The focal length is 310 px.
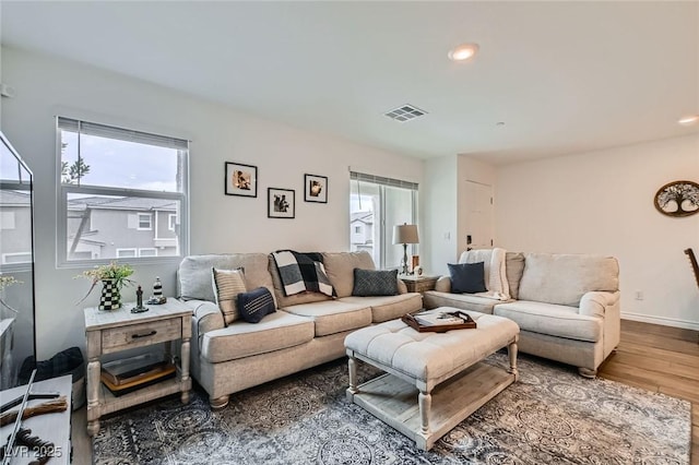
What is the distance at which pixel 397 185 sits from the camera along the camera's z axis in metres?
4.80

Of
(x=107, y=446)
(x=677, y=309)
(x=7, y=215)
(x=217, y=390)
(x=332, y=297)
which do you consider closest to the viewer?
(x=7, y=215)

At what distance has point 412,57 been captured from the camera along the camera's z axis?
2.18 meters

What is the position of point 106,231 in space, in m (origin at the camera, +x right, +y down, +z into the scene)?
(-1.92, 0.00, 2.48)

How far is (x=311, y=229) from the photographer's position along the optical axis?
3811 millimetres

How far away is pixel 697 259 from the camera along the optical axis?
382cm

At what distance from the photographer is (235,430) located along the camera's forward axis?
1842mm

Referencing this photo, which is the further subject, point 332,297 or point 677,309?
point 677,309

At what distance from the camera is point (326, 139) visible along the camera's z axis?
3934mm

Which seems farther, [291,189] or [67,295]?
[291,189]

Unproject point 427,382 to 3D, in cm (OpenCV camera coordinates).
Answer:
(42, 80, 168)

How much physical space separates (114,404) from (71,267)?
1.07 m

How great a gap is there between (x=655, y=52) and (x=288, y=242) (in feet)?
11.1

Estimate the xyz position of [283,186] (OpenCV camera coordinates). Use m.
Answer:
(-0.74, -0.52, 3.53)

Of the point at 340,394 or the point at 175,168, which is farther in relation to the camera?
the point at 175,168

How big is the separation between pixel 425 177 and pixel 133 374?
4.48 meters

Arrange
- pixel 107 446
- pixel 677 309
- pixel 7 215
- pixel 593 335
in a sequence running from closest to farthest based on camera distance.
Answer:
pixel 7 215
pixel 107 446
pixel 593 335
pixel 677 309

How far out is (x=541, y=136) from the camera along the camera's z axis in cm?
392

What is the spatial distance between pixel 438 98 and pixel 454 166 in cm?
206

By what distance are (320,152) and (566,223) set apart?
3.88m

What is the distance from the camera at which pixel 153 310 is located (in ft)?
6.97

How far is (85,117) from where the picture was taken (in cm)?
236

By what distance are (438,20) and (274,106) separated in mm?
1743
